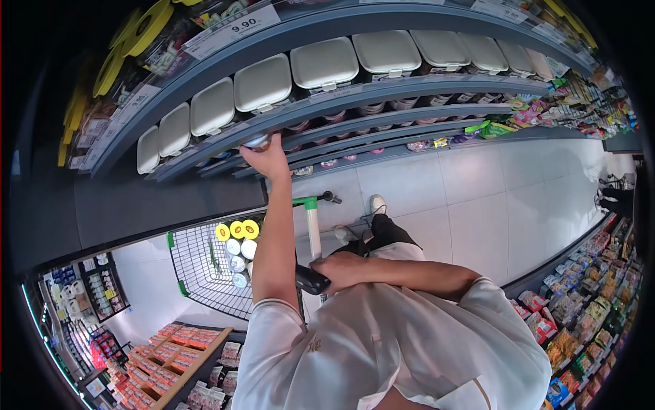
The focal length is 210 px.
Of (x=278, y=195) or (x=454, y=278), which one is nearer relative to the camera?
(x=454, y=278)

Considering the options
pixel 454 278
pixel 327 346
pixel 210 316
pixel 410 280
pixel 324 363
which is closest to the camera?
pixel 324 363

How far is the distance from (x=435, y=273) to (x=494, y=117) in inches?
53.43

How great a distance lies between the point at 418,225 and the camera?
1398 millimetres

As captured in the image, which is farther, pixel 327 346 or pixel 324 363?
pixel 327 346

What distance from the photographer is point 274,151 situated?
44.2 centimetres

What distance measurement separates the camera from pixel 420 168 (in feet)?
4.366

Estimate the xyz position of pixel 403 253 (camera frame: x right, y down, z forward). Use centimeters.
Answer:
(22.3, 12.4, 60.3)

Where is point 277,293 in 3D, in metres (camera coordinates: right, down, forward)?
(-0.094, 0.142, 0.344)

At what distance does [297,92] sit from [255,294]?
1.278 feet

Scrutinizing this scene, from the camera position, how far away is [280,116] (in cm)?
37.7

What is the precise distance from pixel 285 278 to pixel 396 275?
0.215m

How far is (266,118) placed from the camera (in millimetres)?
375

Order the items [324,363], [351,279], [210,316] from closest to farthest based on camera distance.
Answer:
[324,363] → [351,279] → [210,316]

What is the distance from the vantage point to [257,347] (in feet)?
0.767

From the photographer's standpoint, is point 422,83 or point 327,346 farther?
point 422,83

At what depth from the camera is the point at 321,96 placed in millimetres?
335

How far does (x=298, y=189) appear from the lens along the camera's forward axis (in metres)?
1.436

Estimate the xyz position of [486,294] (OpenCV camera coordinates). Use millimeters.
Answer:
(258, 134, 253)

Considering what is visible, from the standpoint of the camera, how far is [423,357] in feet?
0.573

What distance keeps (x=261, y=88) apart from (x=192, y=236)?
1012 millimetres

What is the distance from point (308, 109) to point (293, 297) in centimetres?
36.1

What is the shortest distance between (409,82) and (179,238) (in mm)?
1176
